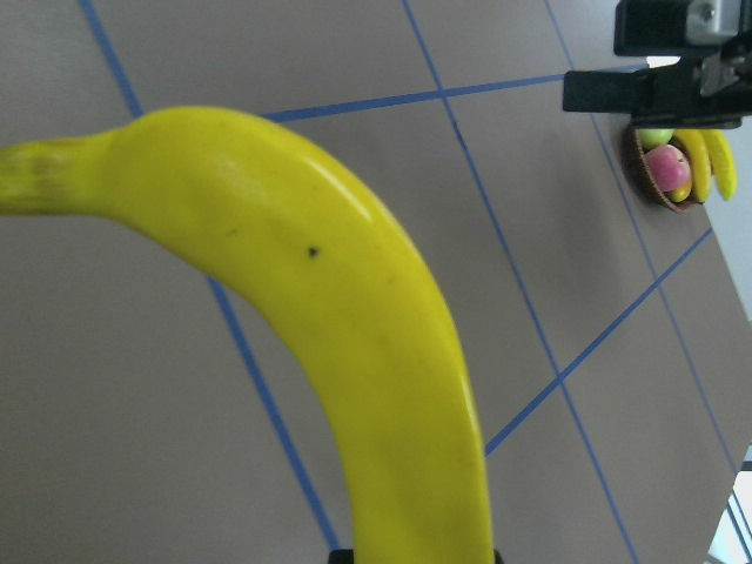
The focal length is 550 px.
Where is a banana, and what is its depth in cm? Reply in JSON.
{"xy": [241, 196], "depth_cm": 13.1}
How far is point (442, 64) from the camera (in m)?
0.685
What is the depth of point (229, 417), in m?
0.411
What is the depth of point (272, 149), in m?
0.137
